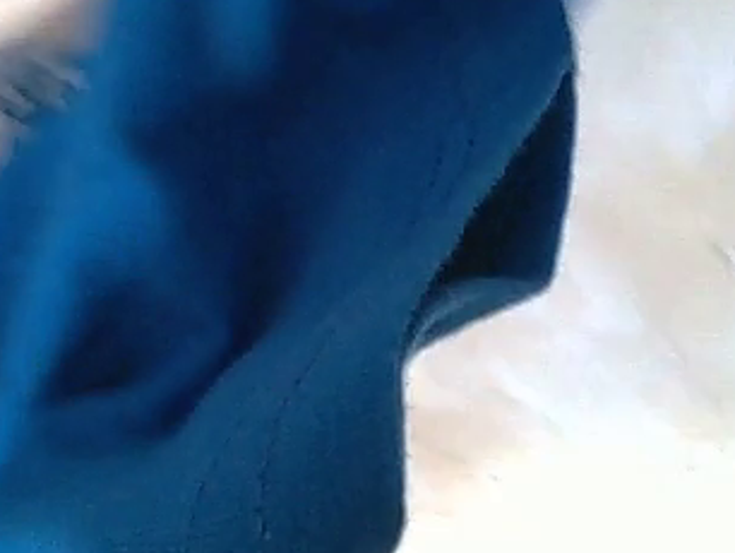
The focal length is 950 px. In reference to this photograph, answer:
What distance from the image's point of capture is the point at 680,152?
0.190 m

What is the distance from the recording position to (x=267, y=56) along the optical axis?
165mm

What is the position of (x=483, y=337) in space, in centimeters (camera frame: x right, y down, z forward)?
(2.5, 1.3, 21.5)

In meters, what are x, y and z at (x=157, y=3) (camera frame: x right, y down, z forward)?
(-0.037, -0.048, 0.160)

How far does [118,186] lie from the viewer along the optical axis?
159 millimetres

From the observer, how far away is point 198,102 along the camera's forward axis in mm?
164

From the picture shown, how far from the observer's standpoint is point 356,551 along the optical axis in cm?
8.1

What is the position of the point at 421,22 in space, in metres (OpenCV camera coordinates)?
(0.008, -0.040, 0.150)

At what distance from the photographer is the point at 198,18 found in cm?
16.2

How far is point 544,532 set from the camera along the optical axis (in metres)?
0.224

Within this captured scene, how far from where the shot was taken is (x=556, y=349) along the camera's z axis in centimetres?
21.0

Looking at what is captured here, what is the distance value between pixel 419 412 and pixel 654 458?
5.1 cm

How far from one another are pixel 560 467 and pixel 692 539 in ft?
0.097

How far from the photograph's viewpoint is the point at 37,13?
0.233 meters

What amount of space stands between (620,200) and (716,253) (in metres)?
0.020
